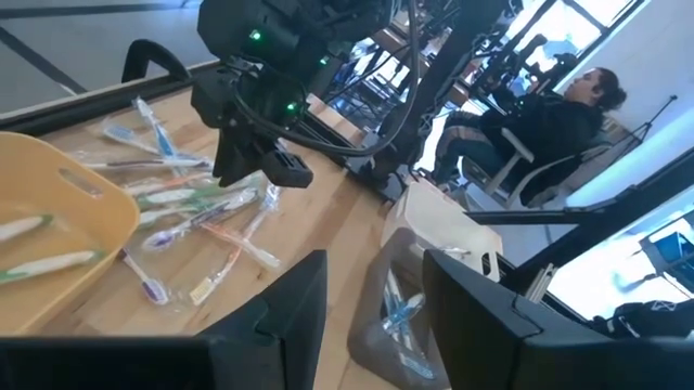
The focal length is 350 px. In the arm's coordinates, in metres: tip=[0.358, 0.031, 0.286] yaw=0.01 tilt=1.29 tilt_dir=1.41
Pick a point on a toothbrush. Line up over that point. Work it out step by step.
Toothbrush: at (23, 225)
Going straight down, the gripper lands: below the image
Offset right in the image ≈ -0.199 m
Offset up in the image ≈ 0.160 m
Image right, in the arm's axes = (cos(yaw), sin(yaw)) = (cos(0.01), sin(0.01)) = (1.000, 0.010)
Image up, in the arm's axes = (-sin(yaw), cos(yaw)) = (-0.010, 1.000)
Move = offset right × image right + offset up × image up = -0.199 × (1.000, 0.010) + 0.160 × (-0.010, 1.000) = (-0.201, 0.158) m
Goal = tip + move = (0.358, 0.031) + (-0.201, 0.158) = (0.157, 0.189) m
Length of the move = √((-0.201)² + 0.158²) = 0.256 m
Lined up to begin with (within 0.02 m)? 0.256 ≥ 0.02, so no
